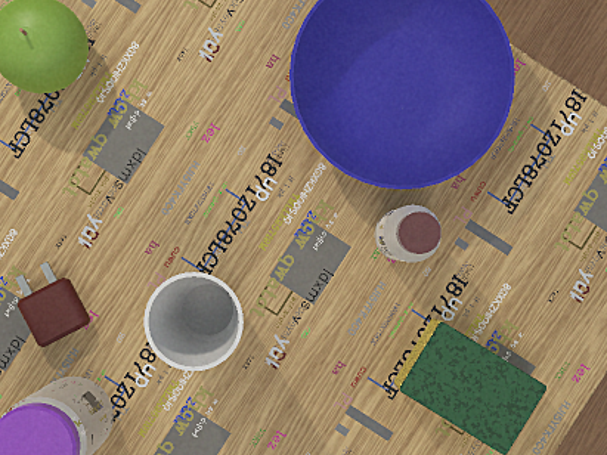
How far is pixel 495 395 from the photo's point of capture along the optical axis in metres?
0.622

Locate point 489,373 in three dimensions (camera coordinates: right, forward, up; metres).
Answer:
(0.144, 0.622, -0.113)

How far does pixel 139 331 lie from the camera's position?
2.150ft

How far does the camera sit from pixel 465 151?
0.634 m

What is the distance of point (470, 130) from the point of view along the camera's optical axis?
2.113 feet

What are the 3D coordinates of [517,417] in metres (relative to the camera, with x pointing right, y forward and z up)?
(0.166, 0.622, -0.147)

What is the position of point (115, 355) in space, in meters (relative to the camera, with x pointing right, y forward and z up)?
(-0.153, 0.654, -0.104)

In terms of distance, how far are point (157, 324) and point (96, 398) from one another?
0.098 meters

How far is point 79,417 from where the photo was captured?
558mm

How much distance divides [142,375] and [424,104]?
32.0 cm

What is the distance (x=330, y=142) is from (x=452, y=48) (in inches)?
5.06

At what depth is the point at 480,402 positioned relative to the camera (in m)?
0.621

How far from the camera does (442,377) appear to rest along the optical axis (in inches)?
24.44

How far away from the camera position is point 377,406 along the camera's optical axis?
659 millimetres

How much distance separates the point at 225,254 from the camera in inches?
25.93

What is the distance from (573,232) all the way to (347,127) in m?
0.206

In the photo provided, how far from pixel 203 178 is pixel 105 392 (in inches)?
7.56
